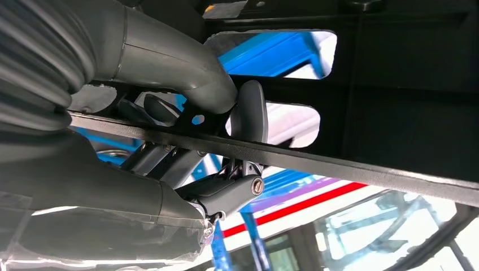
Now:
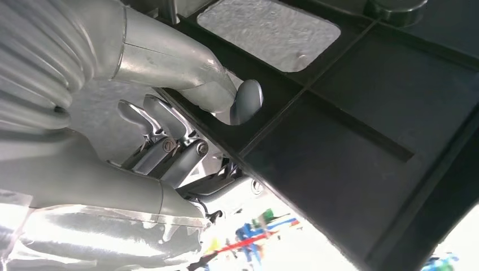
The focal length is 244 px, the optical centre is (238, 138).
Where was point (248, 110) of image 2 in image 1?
moved
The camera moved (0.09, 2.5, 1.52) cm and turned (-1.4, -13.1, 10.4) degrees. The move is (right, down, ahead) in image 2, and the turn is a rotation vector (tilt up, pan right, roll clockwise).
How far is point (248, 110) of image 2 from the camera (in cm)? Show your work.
Same point in image 1: it moved, so can't triangulate
Depth by eye ~ 11.7 cm
